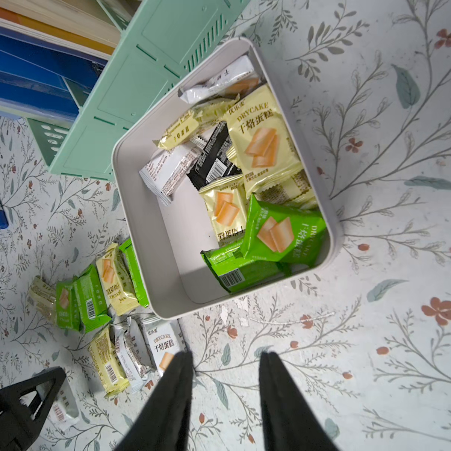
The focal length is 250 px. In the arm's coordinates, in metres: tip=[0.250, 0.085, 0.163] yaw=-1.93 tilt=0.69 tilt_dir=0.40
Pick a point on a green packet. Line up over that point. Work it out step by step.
Green packet: at (285, 233)
Going straight down, the gripper lands at: (314, 283)
Error right in the picture ~ -0.014 m
Error up in the picture ~ 0.043 m
Picture right, in the arm's axes = (cos(yaw), sin(yaw)) = (cos(-1.93), sin(-1.93)) = (-0.352, -0.936)
Picture up, in the arm's axes = (-sin(yaw), cos(yaw)) = (0.936, -0.352)
Move = error right * picture right + error up * picture up = -0.014 * (-0.352, -0.936) + 0.043 * (0.936, -0.352) = (0.045, -0.002) m
Target = tip + move = (0.250, 0.085) + (0.045, -0.002) = (0.295, 0.083) m
Distance to move = sqrt(0.045**2 + (-0.002)**2) = 0.045 m
Already lined up (within 0.02 m)? 0.045 >= 0.02, so no
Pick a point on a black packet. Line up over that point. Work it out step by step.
Black packet: at (212, 166)
Going straight down, the gripper lands at: (314, 283)
Error right in the picture ~ -0.096 m
Error up in the picture ~ 0.105 m
Picture right, in the arm's axes = (cos(yaw), sin(yaw)) = (cos(-1.93), sin(-1.93)) = (-0.352, -0.936)
Picture up, in the arm's axes = (-sin(yaw), cos(yaw)) = (0.936, -0.352)
Move = error right * picture right + error up * picture up = -0.096 * (-0.352, -0.936) + 0.105 * (0.936, -0.352) = (0.132, 0.053) m
Target = tip + move = (0.250, 0.085) + (0.132, 0.053) = (0.382, 0.138) m
Distance to move = sqrt(0.132**2 + 0.053**2) = 0.142 m
Already lined up (within 0.02 m)? 0.142 >= 0.02, so no
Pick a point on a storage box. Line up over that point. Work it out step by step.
Storage box: at (172, 232)
Going straight down, the gripper lands at: (314, 283)
Error right in the picture ~ -0.166 m
Error up in the picture ~ 0.040 m
Picture right, in the arm's axes = (cos(yaw), sin(yaw)) = (cos(-1.93), sin(-1.93)) = (-0.352, -0.936)
Picture up, in the arm's axes = (-sin(yaw), cos(yaw)) = (0.936, -0.352)
Move = error right * picture right + error up * picture up = -0.166 * (-0.352, -0.936) + 0.040 * (0.936, -0.352) = (0.096, 0.141) m
Target = tip + move = (0.250, 0.085) + (0.096, 0.141) = (0.346, 0.226) m
Distance to move = sqrt(0.096**2 + 0.141**2) = 0.171 m
Already lined up (within 0.02 m)? 0.171 >= 0.02, so no
